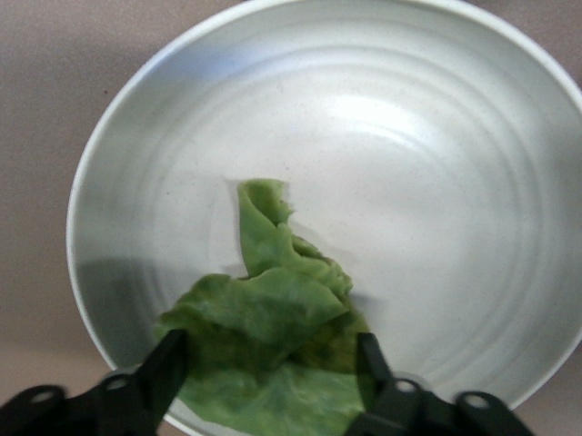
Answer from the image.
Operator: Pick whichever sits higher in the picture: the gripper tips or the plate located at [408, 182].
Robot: The plate located at [408, 182] is higher in the picture.
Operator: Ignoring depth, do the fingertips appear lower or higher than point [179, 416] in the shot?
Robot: In the shot, the fingertips appear higher than point [179, 416].
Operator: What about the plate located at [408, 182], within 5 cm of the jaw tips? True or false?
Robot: false
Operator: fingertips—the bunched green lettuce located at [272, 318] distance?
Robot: It's 0.037 m.
